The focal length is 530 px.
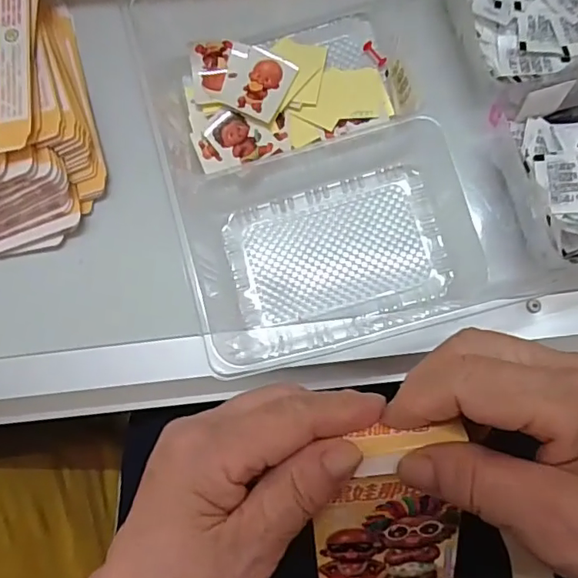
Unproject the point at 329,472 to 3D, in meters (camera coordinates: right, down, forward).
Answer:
(0.015, 0.068, 0.196)

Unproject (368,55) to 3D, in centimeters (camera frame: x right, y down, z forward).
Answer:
(4.6, -13.7, 30.9)

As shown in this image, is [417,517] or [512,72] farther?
[512,72]

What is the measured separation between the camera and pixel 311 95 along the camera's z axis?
30.5 cm

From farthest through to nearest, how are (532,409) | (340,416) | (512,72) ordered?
(512,72), (340,416), (532,409)

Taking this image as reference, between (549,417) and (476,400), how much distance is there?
0.023m

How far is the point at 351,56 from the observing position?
31.1 centimetres

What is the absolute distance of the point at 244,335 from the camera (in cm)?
29.3

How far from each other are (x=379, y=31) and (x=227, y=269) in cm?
16.7

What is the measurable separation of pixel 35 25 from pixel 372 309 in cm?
24.6

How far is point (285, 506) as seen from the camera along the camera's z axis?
0.188m

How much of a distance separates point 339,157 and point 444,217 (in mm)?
69

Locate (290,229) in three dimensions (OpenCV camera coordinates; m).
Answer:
(0.001, -0.034, 0.305)

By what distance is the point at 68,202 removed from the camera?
11.92 inches

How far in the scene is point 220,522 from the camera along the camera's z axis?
18.0 cm

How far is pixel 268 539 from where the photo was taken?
0.602 ft

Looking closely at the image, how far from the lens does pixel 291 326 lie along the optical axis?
29.5 cm

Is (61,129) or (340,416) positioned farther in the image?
(61,129)

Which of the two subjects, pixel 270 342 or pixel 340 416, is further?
pixel 270 342

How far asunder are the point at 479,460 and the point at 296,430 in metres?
0.066

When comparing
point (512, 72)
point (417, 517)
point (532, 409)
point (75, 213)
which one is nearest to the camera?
point (532, 409)

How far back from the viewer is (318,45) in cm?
31.3

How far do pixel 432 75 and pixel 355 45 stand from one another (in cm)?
4.8
